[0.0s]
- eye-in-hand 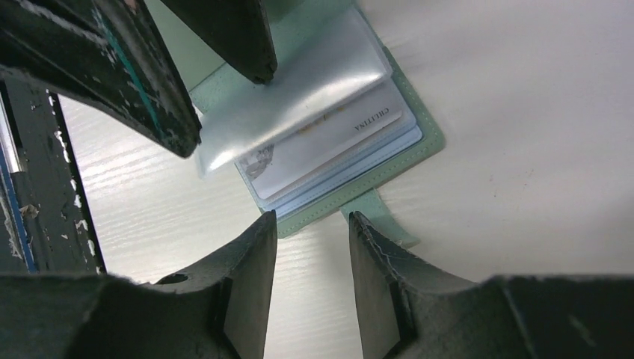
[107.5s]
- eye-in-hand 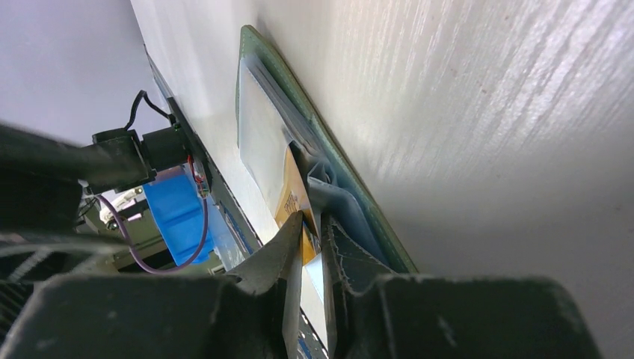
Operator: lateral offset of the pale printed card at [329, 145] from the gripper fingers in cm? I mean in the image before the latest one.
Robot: 0.9 centimeters to the right
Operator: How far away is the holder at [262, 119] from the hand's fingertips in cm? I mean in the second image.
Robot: 5.3 centimeters
